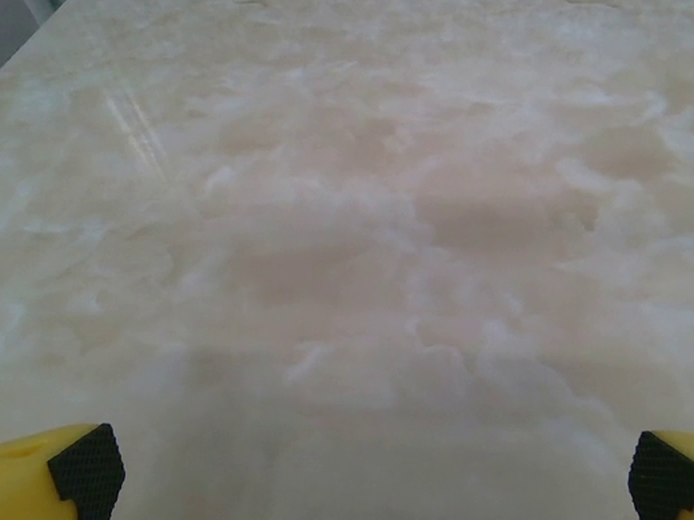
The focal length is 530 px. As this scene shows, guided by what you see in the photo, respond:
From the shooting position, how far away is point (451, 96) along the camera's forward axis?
0.851 ft

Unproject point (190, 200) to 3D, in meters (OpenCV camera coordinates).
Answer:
(-0.069, -0.026, 0.233)

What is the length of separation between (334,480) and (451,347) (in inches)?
2.20

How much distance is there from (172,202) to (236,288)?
0.205ft

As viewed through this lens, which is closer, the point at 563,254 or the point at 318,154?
the point at 563,254

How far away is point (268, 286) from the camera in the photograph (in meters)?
0.198

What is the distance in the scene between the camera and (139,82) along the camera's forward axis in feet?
0.998

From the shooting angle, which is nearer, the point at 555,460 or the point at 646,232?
the point at 555,460

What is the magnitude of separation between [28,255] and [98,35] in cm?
19.2

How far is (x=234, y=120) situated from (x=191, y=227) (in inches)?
2.87

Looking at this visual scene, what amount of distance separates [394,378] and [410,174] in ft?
0.316

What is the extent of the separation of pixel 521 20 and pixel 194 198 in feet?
0.691

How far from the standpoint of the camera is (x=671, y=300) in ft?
0.562

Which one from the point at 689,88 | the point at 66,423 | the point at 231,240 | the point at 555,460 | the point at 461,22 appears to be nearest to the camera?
the point at 555,460

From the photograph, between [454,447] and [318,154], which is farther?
[318,154]

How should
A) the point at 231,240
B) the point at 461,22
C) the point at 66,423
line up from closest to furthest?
the point at 66,423 < the point at 231,240 < the point at 461,22

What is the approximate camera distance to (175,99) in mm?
287

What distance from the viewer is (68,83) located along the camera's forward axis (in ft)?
1.025

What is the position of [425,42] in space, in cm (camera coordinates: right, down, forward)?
(4.4, -12.3, 29.5)

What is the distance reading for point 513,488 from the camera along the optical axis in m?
0.141

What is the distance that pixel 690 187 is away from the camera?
0.202 metres

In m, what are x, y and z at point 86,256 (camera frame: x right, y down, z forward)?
(-0.107, -0.001, 0.220)

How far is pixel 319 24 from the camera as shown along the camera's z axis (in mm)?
322
